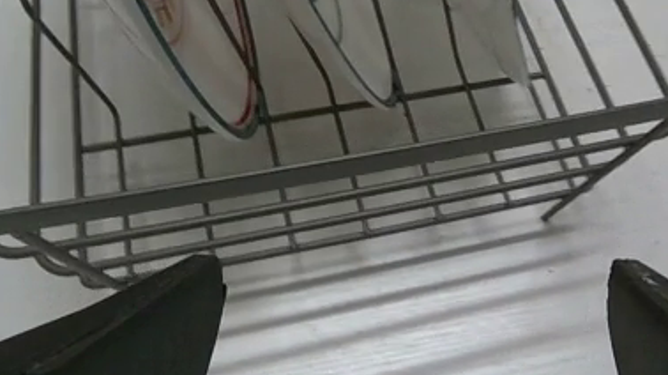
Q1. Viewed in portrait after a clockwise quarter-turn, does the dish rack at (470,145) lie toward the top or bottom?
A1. bottom

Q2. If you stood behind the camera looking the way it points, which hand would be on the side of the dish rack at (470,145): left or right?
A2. right

